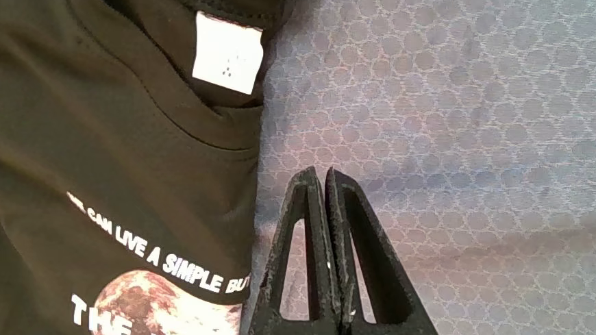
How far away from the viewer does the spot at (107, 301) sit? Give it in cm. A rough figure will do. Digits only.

23

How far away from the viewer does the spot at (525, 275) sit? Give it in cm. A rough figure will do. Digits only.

18

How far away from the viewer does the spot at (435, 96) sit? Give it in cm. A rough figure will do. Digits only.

17

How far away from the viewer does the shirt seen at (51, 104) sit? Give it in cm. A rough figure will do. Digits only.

20

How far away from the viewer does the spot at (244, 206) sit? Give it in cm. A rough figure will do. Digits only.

20

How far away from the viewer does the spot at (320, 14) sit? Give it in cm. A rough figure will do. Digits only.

18

